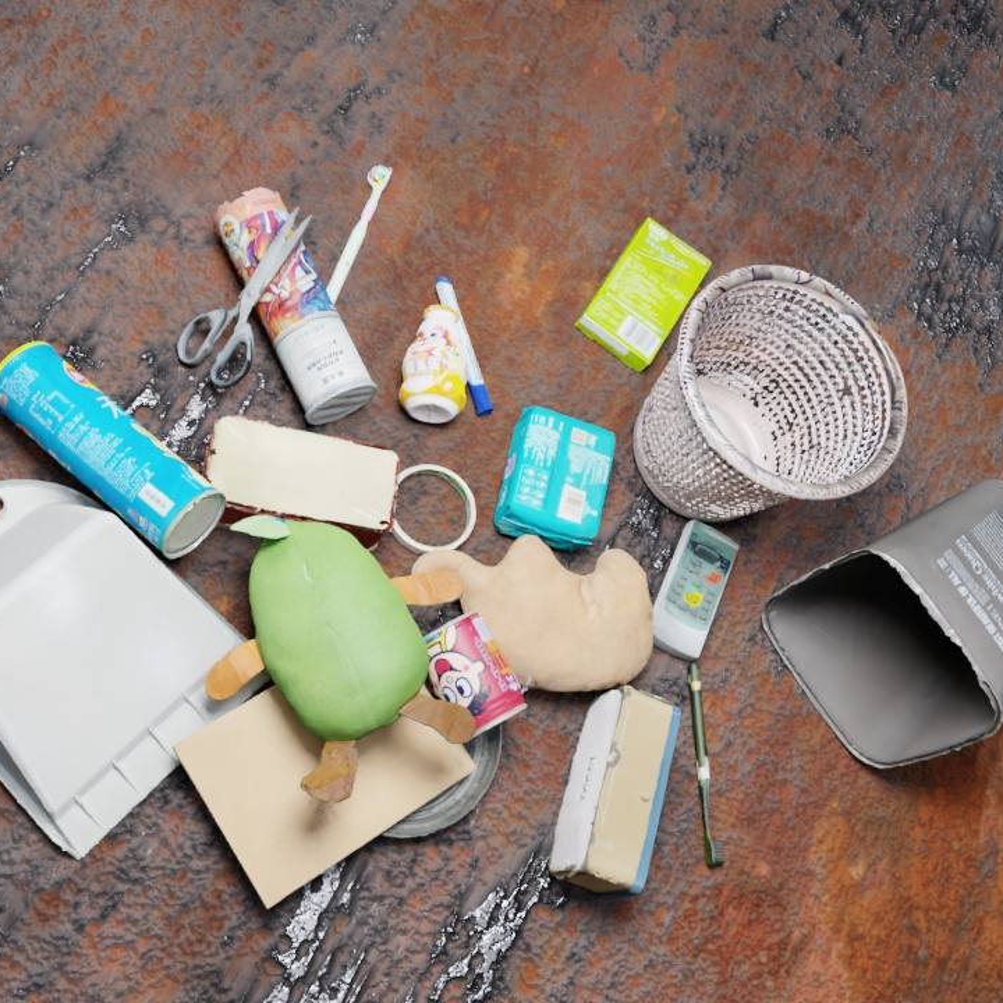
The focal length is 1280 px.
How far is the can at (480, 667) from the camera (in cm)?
108.6
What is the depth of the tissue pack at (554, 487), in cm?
121.1
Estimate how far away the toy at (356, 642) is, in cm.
103.6
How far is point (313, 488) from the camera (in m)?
1.08
